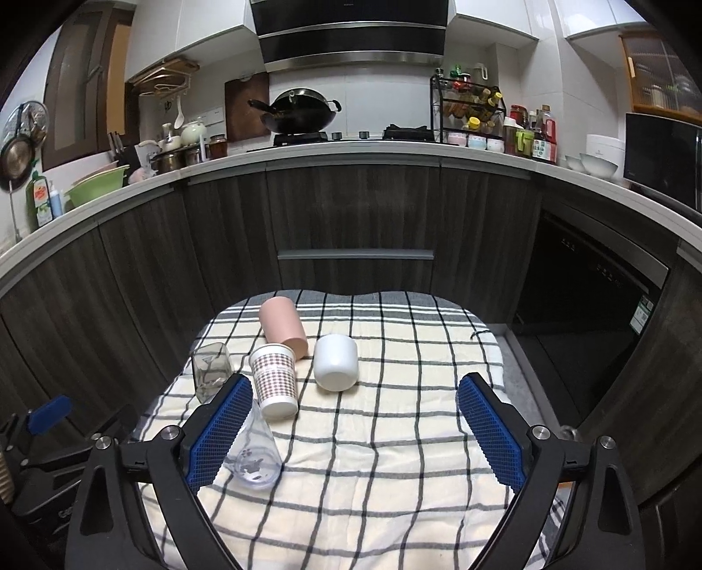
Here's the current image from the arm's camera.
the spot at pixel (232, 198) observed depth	88.6 centimeters
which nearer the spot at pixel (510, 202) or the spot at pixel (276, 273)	the spot at pixel (510, 202)
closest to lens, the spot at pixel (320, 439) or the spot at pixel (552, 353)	the spot at pixel (320, 439)
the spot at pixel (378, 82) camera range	105.6 centimeters
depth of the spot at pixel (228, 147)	123.6 centimeters
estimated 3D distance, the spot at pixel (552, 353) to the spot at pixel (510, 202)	56.1 centimeters
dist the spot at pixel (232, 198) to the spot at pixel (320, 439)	90.0 centimeters
